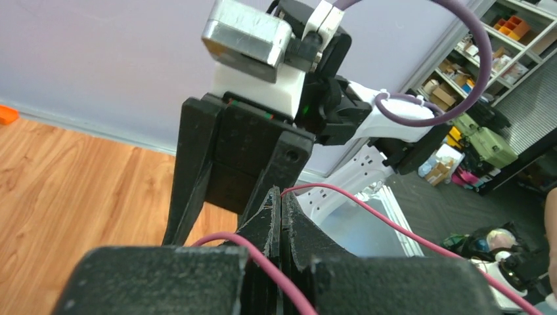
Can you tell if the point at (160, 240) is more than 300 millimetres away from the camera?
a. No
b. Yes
b. Yes
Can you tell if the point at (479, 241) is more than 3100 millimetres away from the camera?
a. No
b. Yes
a. No
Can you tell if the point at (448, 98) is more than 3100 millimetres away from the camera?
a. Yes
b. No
a. Yes
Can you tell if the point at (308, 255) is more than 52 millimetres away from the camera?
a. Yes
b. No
a. Yes
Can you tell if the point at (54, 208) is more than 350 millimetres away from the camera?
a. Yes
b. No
a. Yes
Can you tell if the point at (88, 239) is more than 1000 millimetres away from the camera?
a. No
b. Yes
a. No
